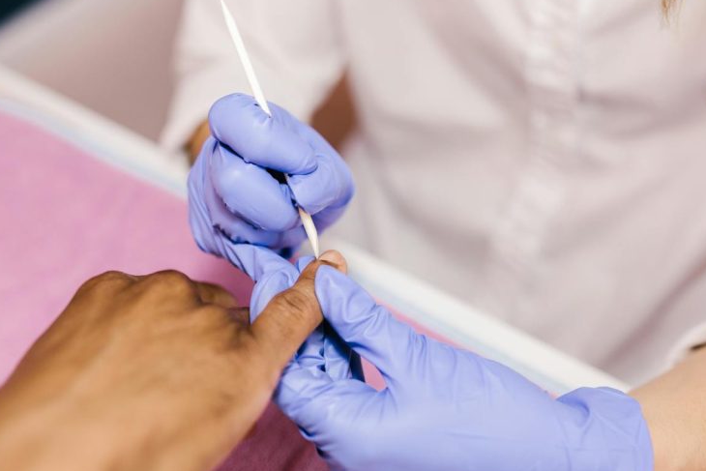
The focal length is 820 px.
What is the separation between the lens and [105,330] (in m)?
0.52

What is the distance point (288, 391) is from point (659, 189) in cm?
49

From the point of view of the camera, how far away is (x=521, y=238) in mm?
936

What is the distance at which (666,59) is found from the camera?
76 cm

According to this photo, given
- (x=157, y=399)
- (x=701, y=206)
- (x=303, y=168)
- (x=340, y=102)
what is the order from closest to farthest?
(x=157, y=399) < (x=303, y=168) < (x=701, y=206) < (x=340, y=102)

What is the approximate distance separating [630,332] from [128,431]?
0.67m

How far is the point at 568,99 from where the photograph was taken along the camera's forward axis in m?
0.82

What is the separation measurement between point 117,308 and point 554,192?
518 millimetres

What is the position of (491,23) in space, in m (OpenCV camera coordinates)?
(0.13, -0.20, 0.81)

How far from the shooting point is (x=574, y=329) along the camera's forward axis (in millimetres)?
989

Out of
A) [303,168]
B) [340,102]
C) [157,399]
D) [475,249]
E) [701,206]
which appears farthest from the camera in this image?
[340,102]

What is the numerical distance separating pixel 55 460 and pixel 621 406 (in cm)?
39

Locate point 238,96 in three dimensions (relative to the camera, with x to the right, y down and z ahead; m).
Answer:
(-0.08, -0.10, 0.61)

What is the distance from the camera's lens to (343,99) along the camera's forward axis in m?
1.30

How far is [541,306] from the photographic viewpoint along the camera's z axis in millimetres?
984

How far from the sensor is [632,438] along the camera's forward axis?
58 cm

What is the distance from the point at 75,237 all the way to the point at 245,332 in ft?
1.07

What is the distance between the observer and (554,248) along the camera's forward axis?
3.06 feet

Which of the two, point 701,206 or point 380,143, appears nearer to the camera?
point 701,206

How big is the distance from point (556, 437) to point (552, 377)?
14 centimetres

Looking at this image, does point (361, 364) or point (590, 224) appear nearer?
point (361, 364)

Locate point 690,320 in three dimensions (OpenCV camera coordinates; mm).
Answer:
(391, 99, 963)

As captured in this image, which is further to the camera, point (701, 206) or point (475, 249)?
point (475, 249)
